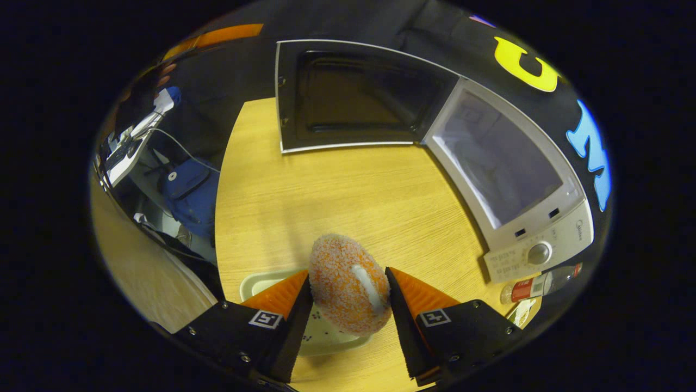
What's the distance to point [358, 231] from the camera position (cm)?
25.5 cm
Please report the distance between the lens and point [409, 304]. Answer in cm.
8.4 cm
which is deeper point [473, 144] or point [255, 300]
point [473, 144]
Depth estimate for point [254, 238], please. Answer in cm.
21.9 cm
distance camera point [385, 319]
Answer in cm.
9.9 cm
I'm wondering how far point [385, 319] is from point [473, 144]. Answer in cm.
48.5 cm
Compute the depth of point [337, 225] in camera coordinates. Answer in cm.
25.6 cm
